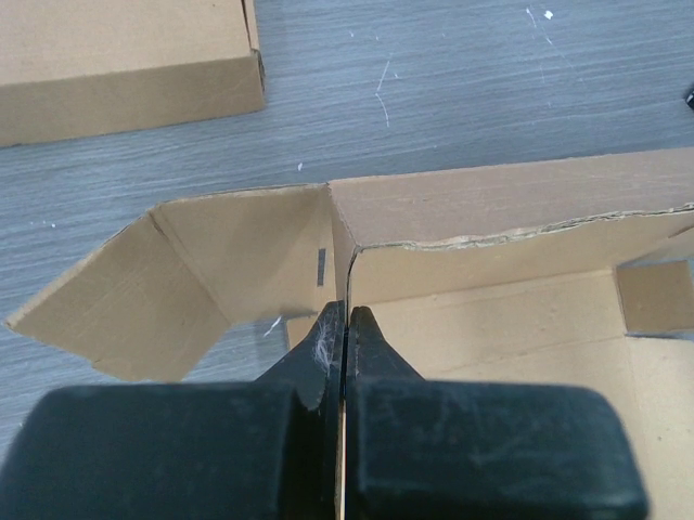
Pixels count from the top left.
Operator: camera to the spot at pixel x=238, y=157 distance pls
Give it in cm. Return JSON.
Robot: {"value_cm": 32.7}
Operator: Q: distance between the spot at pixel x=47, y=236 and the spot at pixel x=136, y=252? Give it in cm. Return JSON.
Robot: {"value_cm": 18.6}
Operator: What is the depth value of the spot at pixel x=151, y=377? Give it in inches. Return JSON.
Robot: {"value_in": 8.5}
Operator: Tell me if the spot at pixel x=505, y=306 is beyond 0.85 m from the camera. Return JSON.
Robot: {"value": false}
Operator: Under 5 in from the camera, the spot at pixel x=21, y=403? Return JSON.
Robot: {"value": false}
